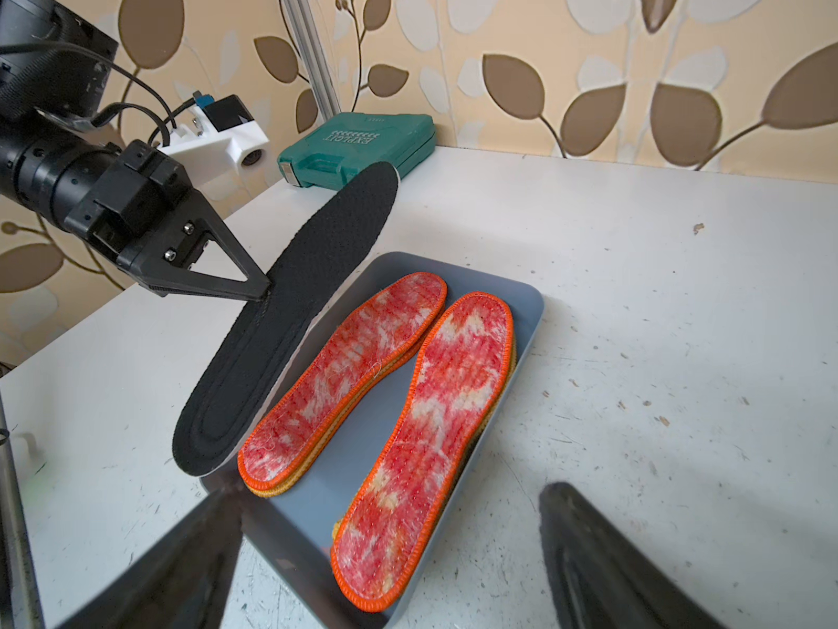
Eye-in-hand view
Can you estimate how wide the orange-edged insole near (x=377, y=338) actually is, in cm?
approx. 6 cm

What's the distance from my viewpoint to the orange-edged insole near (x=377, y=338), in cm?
approx. 33 cm

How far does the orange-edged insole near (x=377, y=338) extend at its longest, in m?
approx. 0.24 m

